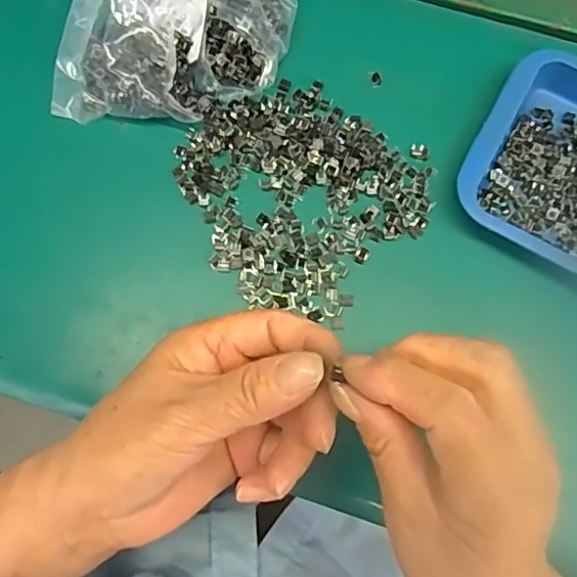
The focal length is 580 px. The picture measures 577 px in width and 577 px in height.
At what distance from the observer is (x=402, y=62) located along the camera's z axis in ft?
1.15

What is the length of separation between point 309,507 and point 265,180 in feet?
0.85

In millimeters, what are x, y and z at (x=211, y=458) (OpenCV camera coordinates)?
(-34, 73, 257)

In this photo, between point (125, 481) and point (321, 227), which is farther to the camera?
point (321, 227)

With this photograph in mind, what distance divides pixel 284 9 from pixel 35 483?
0.927 ft

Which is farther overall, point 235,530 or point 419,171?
point 235,530

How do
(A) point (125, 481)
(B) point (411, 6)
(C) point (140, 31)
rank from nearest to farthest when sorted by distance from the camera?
(A) point (125, 481) < (C) point (140, 31) < (B) point (411, 6)

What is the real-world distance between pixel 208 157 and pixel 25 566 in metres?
0.22

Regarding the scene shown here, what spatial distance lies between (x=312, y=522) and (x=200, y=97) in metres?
0.32

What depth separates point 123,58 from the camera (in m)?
0.32

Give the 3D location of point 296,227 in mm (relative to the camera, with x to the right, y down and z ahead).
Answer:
(4, -34, 327)

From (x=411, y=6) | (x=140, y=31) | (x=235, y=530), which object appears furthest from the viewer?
(x=235, y=530)

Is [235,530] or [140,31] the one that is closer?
[140,31]

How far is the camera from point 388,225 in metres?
0.33

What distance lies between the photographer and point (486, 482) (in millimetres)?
190

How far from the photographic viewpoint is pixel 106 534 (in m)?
0.24

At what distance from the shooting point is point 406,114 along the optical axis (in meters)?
0.34

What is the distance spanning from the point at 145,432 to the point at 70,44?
226 mm

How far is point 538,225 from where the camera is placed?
32.4cm

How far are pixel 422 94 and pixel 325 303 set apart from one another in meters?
0.14

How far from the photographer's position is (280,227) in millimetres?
326

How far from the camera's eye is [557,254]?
1.032 ft

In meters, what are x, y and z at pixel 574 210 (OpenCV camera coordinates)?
(0.159, -0.044, 0.324)
